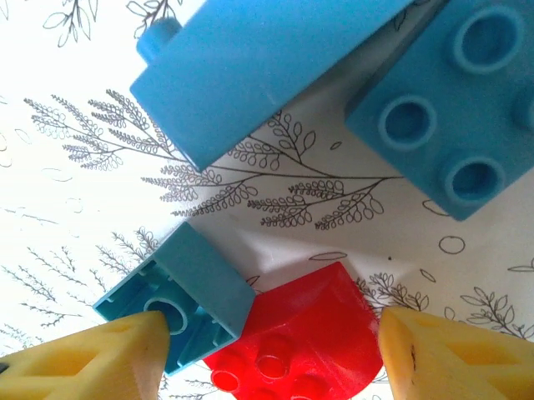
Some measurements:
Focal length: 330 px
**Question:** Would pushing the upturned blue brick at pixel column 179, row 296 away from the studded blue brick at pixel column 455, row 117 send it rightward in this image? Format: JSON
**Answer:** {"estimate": "no"}

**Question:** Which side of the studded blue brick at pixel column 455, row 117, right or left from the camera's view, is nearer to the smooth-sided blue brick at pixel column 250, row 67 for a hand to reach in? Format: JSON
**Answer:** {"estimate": "left"}

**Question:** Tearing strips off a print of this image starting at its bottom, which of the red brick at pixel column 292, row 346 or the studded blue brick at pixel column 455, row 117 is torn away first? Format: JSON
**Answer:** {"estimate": "the red brick"}

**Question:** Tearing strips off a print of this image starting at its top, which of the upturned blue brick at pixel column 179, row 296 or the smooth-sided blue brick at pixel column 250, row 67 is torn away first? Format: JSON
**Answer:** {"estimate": "the smooth-sided blue brick"}

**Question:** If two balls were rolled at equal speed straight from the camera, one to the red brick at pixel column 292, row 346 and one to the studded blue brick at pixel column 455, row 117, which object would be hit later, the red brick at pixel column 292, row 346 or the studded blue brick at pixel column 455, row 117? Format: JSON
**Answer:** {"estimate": "the red brick"}

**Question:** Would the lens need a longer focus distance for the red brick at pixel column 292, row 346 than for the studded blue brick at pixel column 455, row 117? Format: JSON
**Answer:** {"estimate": "yes"}

